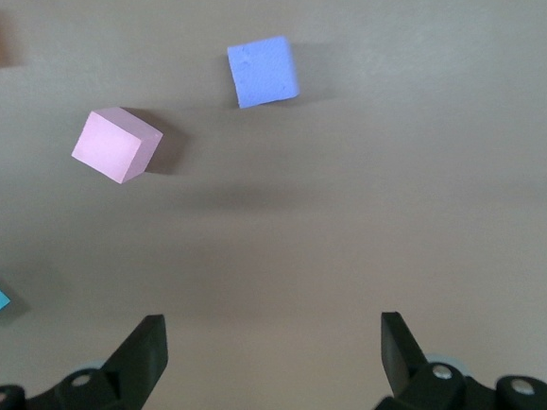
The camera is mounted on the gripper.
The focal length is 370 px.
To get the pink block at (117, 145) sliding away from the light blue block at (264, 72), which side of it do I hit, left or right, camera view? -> Right
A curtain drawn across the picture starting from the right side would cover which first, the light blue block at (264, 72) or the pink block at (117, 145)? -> The light blue block
